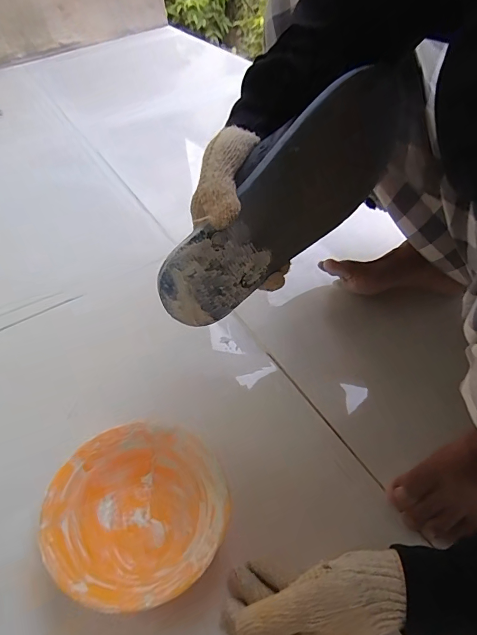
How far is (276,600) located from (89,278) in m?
0.55

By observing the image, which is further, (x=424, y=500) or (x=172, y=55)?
(x=172, y=55)

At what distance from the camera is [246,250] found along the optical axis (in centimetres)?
32.1

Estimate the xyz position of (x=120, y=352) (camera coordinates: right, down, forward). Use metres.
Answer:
(-0.197, 0.060, 0.607)

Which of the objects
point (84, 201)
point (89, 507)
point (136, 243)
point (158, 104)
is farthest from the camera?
point (158, 104)

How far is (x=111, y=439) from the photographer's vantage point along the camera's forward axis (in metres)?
0.38

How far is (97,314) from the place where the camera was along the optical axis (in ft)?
1.99

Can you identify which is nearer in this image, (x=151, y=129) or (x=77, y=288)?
(x=77, y=288)

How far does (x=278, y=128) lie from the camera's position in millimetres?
320

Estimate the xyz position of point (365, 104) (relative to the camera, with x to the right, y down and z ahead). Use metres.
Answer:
(0.094, -0.159, 0.304)

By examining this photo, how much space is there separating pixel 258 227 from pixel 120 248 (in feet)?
1.49

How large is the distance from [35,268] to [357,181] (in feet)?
1.80

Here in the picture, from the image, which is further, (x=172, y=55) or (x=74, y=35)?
(x=74, y=35)

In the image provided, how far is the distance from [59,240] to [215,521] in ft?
1.96

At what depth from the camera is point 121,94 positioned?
44.83 inches

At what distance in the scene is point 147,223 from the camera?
0.75m

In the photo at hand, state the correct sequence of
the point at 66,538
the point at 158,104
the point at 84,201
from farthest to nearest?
1. the point at 158,104
2. the point at 84,201
3. the point at 66,538

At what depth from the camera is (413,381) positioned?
670 millimetres

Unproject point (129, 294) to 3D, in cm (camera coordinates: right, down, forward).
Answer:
(-18.6, -3.6, 62.9)

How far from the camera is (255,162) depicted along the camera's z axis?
307 millimetres

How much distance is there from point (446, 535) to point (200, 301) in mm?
321

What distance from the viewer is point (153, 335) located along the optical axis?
0.62 metres

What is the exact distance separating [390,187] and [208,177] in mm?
238
